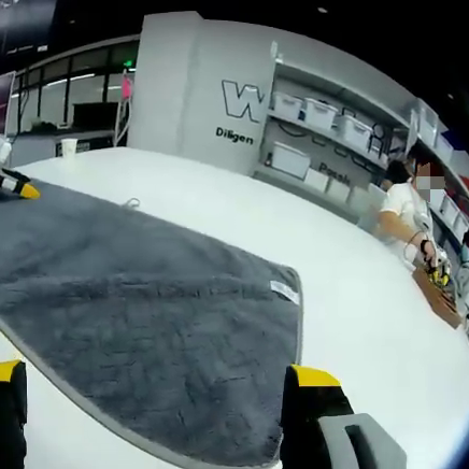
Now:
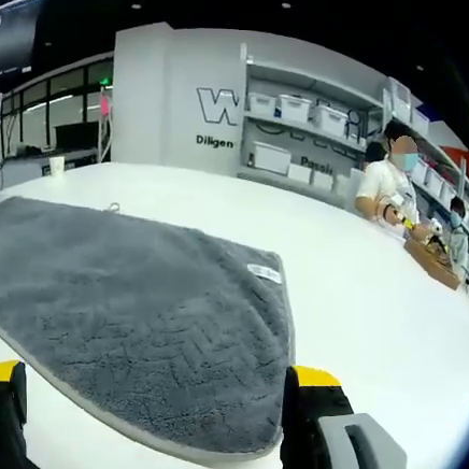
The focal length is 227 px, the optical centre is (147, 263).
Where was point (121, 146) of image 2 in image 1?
[138, 131]
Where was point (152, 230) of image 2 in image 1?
[170, 231]
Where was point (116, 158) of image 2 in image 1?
[133, 143]
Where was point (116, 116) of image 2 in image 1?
[136, 100]
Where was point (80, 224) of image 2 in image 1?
[95, 216]
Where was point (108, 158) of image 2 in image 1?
[124, 141]
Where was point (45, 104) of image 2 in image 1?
[66, 81]
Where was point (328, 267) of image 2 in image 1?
[340, 289]
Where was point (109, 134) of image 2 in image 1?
[127, 117]
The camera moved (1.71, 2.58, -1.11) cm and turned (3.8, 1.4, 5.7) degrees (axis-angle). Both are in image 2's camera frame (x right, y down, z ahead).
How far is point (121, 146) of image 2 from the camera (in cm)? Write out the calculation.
In image 1: (138, 131)
Lens distortion: too large to triangulate
Estimated depth ≈ 265.2 cm
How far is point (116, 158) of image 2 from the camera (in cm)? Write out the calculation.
In image 1: (133, 143)
Lens distortion: too large to triangulate
Estimated depth ≈ 276.0 cm
